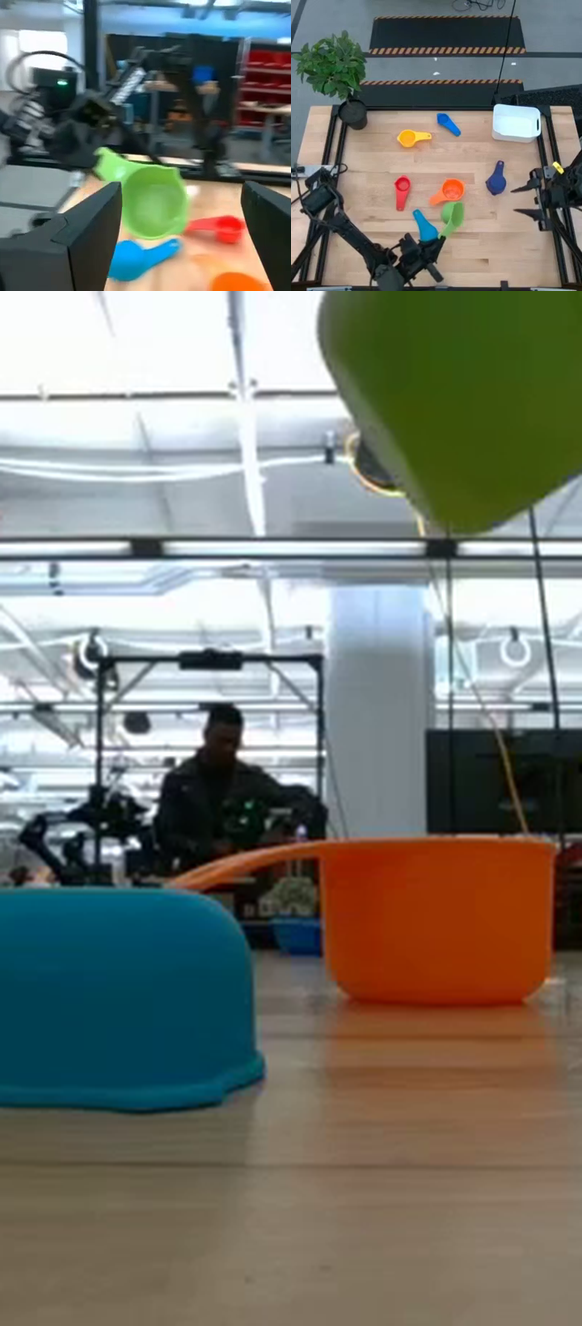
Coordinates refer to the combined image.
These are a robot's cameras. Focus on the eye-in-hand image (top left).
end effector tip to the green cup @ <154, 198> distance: 19.0 cm.
